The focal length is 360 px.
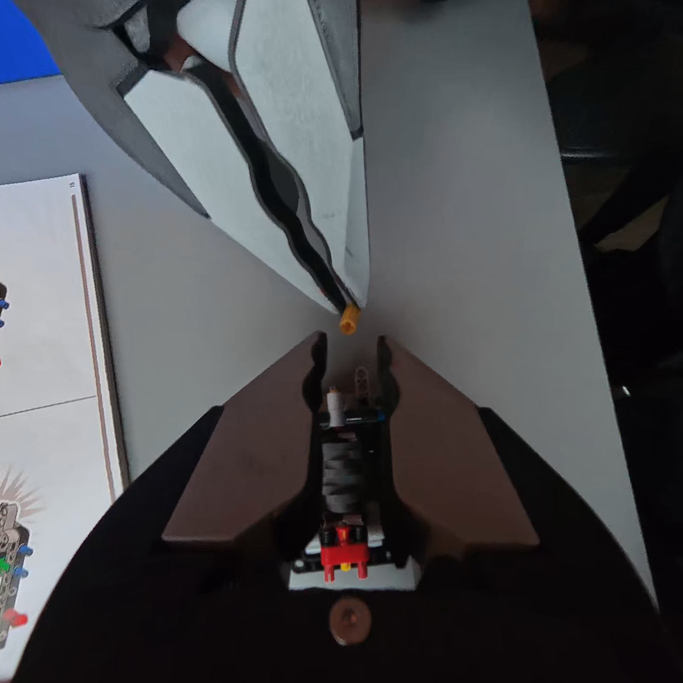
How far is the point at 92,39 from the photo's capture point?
0.113 m

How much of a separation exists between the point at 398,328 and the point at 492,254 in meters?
0.080

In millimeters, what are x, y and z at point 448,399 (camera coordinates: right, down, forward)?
(30, 16, 95)

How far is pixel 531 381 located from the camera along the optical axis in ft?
0.700

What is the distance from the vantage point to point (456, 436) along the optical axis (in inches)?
3.25

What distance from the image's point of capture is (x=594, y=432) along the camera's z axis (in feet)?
0.680

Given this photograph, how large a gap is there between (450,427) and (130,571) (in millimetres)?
70

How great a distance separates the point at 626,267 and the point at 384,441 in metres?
0.264

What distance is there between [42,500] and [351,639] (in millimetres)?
210

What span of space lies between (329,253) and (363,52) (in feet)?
0.669

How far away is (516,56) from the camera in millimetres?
264

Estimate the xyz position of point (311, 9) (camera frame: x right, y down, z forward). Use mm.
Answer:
(-7, -85, 101)

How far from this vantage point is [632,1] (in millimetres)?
259

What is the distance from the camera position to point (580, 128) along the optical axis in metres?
0.274

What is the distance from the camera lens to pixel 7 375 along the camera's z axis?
0.654ft

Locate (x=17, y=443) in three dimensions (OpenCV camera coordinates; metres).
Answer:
(-0.170, 0.055, 0.191)

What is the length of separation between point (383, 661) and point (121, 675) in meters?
0.033

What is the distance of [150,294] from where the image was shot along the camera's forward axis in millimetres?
217
